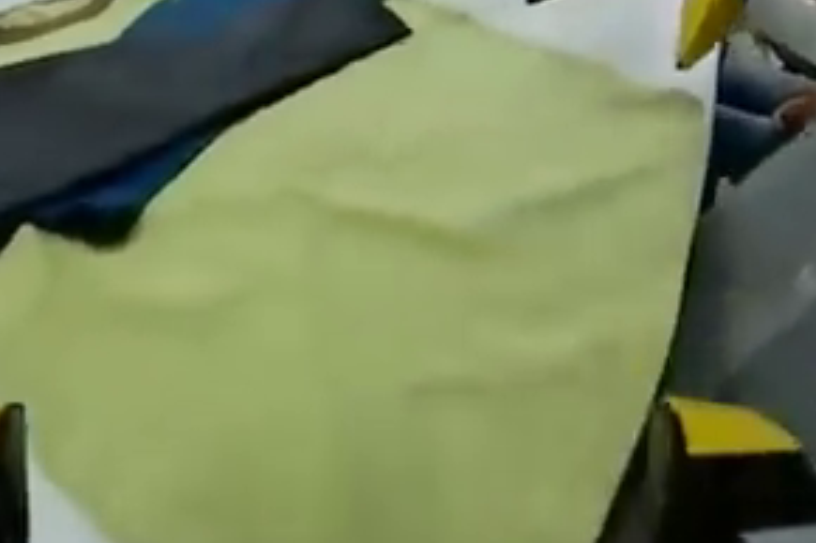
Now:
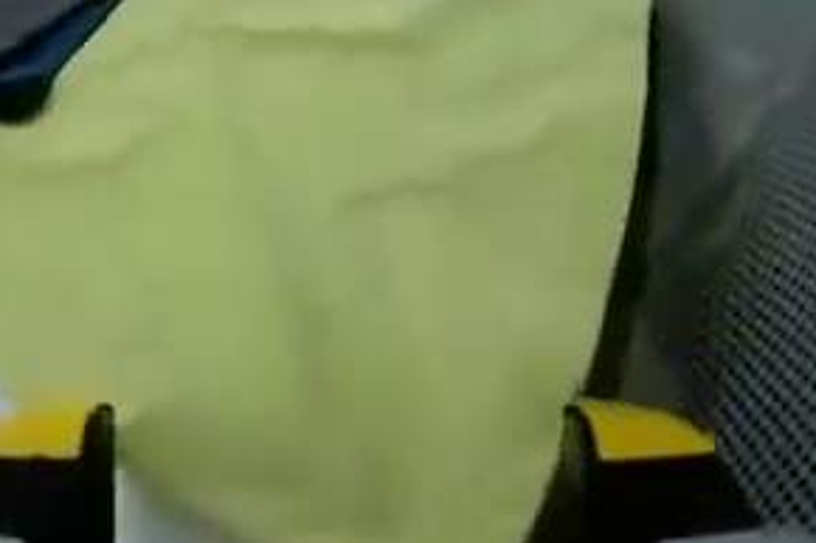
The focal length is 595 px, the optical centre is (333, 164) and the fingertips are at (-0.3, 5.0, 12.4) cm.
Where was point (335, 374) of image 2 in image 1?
out of view
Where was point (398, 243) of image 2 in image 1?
[444, 437]
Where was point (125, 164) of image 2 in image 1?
[210, 316]
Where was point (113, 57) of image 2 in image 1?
[206, 198]
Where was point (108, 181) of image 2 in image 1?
[192, 329]
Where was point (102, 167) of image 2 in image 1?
[188, 314]
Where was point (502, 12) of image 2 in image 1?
[563, 225]
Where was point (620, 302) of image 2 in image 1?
[620, 502]
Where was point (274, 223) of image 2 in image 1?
[340, 402]
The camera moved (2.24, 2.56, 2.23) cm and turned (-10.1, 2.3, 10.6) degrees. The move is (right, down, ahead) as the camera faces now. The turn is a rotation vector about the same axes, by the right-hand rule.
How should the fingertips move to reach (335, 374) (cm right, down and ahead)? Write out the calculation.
Match in image 1: out of view, so can't triangulate
Depth by eye ≈ 13.4 cm
Right of the camera ≈ 0.1 cm
Down from the camera ≈ 5.0 cm
From the fingertips = (right, down, depth) - fingertips = (0.1, 5.0, 13.4) - (-0.3, 5.0, 12.4) = (0.4, 0.0, 1.0) cm
Between the fingers? maybe
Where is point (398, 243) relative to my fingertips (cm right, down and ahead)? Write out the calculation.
Match in image 1: (444, 437)
Lens distortion: too large to triangulate
Depth by eye ≈ 15.9 cm
Right of the camera = (x - centre x) * depth / focal length = (398 - 333) * 15.9 / 595 = 1.7 cm
Down from the camera = (y - centre y) * depth / focal length = (243 - 164) * 15.9 / 595 = 2.1 cm
From the fingertips = (right, down, depth) - fingertips = (1.7, 2.1, 15.9) - (-0.3, 5.0, 12.4) = (2.0, -2.9, 3.5) cm
Between the fingers? no
